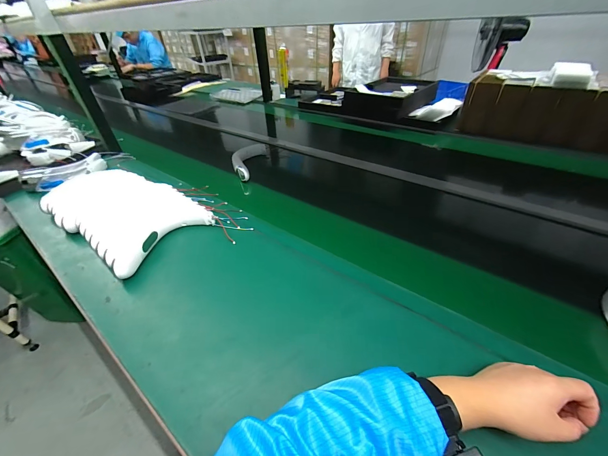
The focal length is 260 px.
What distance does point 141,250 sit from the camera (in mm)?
571

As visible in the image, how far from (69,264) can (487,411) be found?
788 millimetres

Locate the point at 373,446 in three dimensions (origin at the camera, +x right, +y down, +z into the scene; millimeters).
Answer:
(68, 214, 259)

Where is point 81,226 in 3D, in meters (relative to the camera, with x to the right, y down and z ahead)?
(-0.526, -0.004, 0.622)

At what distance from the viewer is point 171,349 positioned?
424mm

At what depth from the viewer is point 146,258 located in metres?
0.588

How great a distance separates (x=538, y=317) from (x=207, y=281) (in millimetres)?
649

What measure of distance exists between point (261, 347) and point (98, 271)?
41.1cm

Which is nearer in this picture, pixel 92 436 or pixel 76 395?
pixel 92 436

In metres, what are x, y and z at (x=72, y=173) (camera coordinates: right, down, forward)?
(-0.784, -0.183, 0.890)

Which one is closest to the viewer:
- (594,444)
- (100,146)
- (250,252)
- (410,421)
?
(410,421)

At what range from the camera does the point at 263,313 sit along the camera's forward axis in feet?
1.521

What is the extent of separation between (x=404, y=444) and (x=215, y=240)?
0.510m

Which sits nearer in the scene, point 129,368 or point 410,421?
point 410,421

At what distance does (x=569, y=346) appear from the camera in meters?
0.465

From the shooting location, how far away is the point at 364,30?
2.116 meters

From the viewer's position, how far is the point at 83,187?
0.759 metres

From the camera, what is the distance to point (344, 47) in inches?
91.04

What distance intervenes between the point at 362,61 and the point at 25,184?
7.809 feet

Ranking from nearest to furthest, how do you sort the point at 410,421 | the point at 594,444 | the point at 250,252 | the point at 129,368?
the point at 410,421, the point at 594,444, the point at 129,368, the point at 250,252

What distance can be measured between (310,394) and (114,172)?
0.928 metres

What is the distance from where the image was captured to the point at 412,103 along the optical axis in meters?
1.162

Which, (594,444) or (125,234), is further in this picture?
(125,234)
